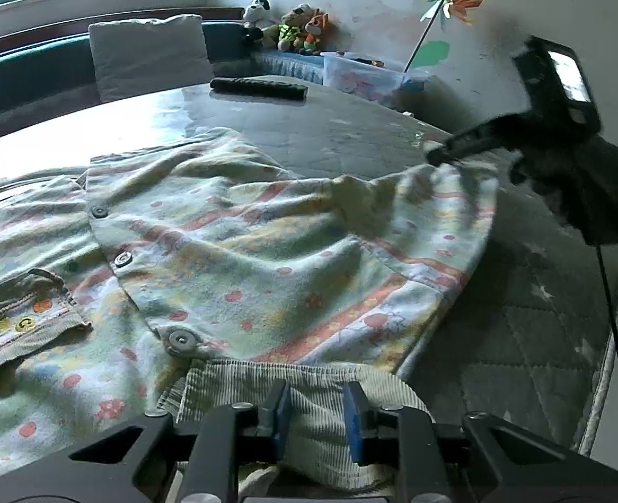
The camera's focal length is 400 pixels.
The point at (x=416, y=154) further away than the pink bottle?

no pink bottle in view

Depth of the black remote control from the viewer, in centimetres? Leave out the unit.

61.7

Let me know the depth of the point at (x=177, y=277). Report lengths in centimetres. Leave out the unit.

22.0

